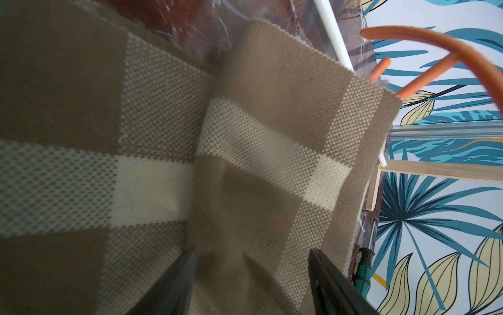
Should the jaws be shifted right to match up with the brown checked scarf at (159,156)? nope
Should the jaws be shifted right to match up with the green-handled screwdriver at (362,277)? yep
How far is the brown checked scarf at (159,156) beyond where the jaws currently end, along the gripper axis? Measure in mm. 23 millimetres
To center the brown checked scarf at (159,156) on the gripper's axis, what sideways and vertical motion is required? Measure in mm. left 49 millimetres, up 45 millimetres
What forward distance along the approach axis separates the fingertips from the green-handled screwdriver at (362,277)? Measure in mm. 156 millimetres
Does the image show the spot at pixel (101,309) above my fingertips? nope
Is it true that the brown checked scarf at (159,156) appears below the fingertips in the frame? nope
